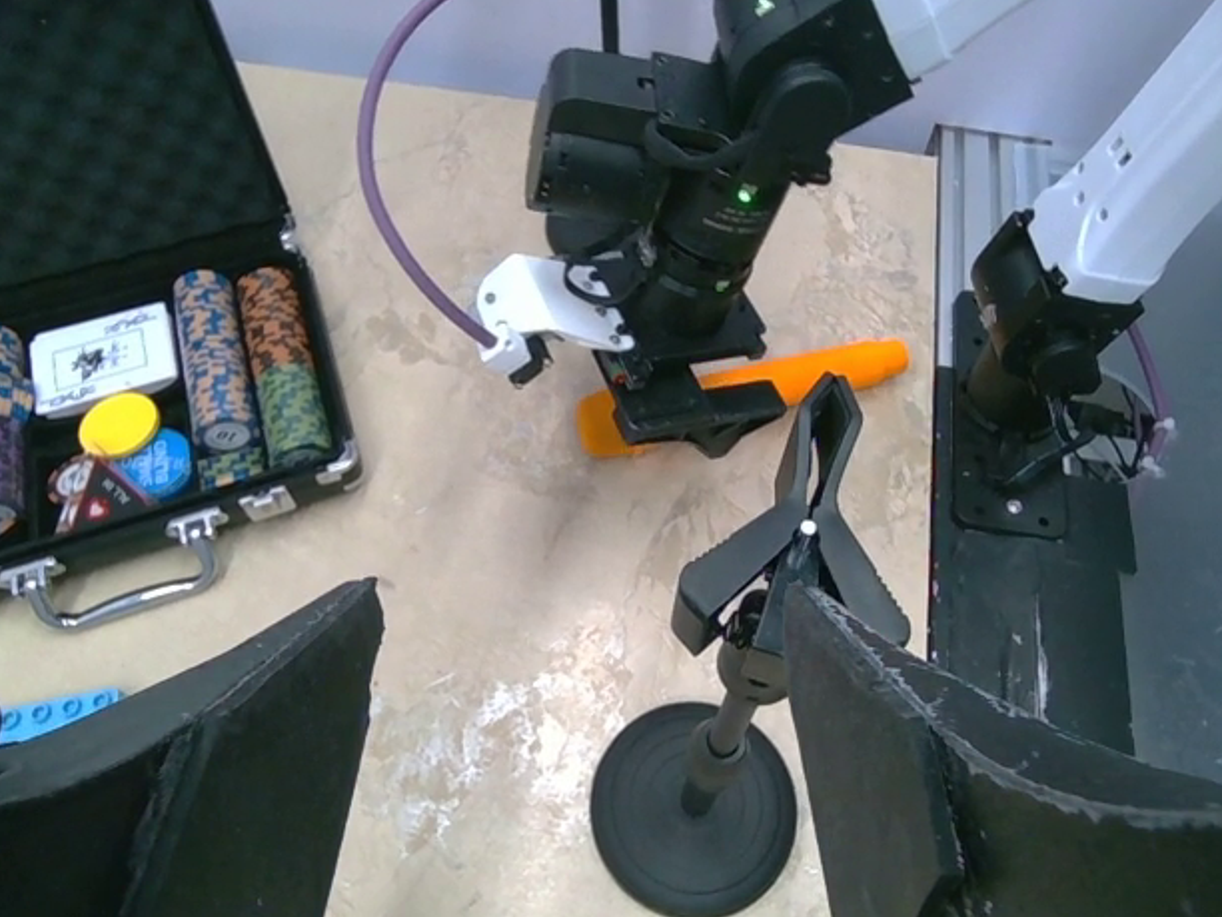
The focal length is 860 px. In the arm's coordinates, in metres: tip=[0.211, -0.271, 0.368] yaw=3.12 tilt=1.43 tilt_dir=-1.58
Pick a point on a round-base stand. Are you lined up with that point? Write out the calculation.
Round-base stand: at (697, 864)
Spot straight below the gripper: (624, 885)
Error right in the image ≈ 0.038 m
Error up in the image ≈ 0.010 m
Image right, in the arm's axes = (cos(yaw), sin(yaw)) = (cos(3.12), sin(3.12)) = (-1.000, 0.022)
Image up, in the arm's axes = (-sin(yaw), cos(yaw)) = (-0.022, -1.000)
Move = error right × image right + error up × image up = 0.038 × (-1.000, 0.022) + 0.010 × (-0.022, -1.000) = (-0.038, -0.009) m
New position = tip + move = (0.211, -0.271) + (-0.038, -0.009) = (0.173, -0.280) m
Length of the move = √((-0.038)² + (-0.009)²) = 0.039 m
Lined up (within 0.02 m)? 0.039 ≥ 0.02, so no
